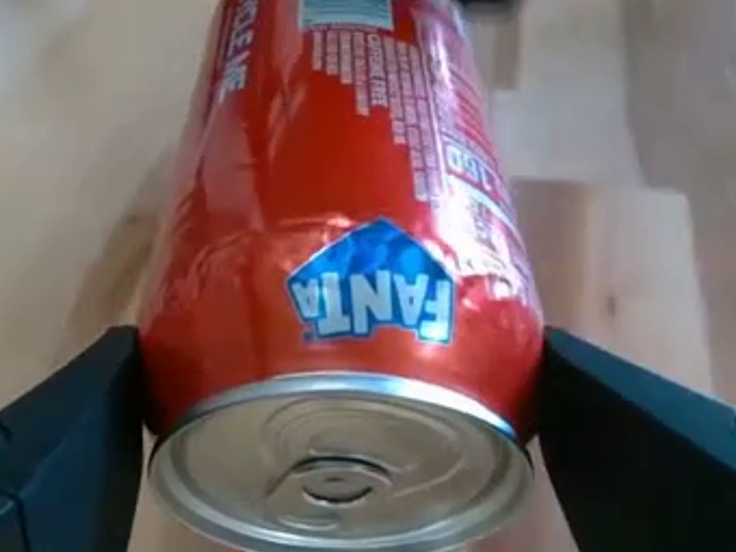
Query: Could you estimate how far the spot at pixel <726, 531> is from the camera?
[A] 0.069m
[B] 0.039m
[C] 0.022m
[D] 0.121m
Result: [A] 0.069m
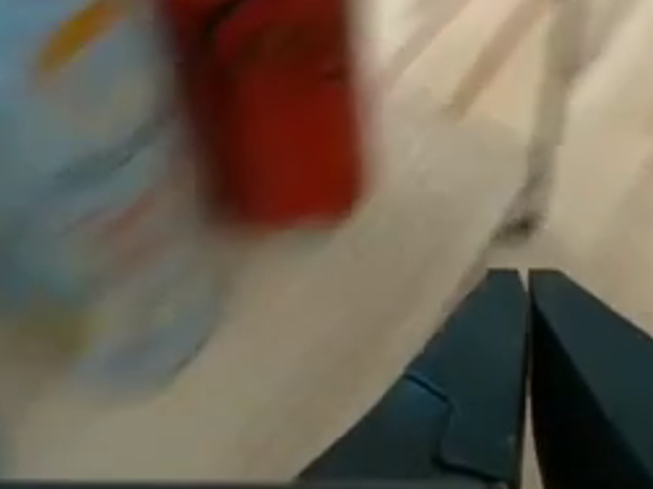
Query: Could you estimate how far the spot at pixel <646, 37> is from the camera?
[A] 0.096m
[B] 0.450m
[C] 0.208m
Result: [B] 0.450m
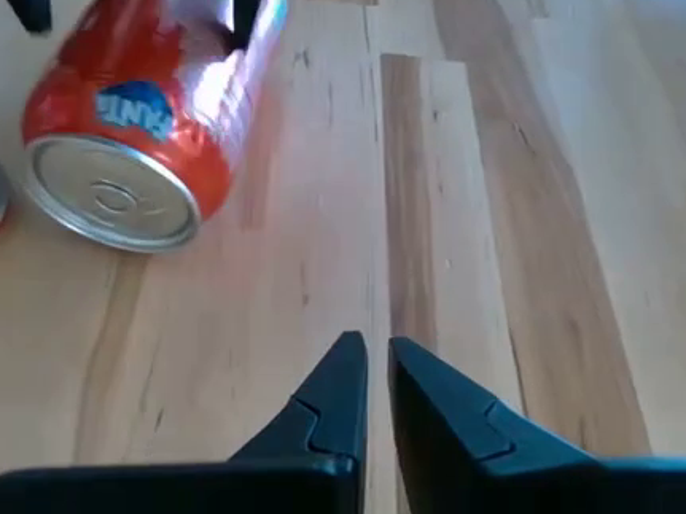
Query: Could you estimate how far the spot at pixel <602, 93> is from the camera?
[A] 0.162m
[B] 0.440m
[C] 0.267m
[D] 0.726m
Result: [C] 0.267m
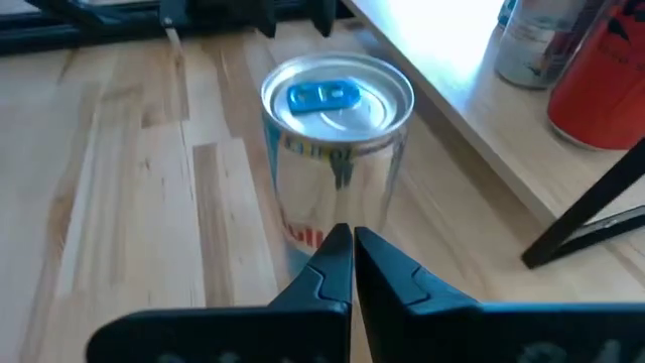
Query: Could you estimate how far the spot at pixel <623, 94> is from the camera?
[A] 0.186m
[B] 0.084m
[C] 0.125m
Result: [A] 0.186m
